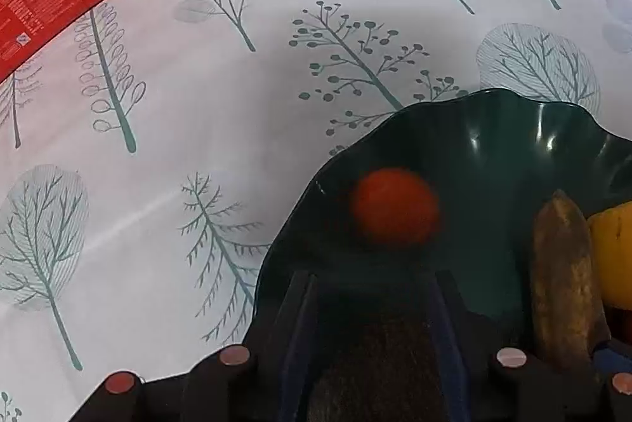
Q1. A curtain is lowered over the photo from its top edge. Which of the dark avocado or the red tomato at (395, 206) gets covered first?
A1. the red tomato

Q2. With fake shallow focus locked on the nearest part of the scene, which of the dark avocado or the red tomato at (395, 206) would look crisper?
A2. the dark avocado

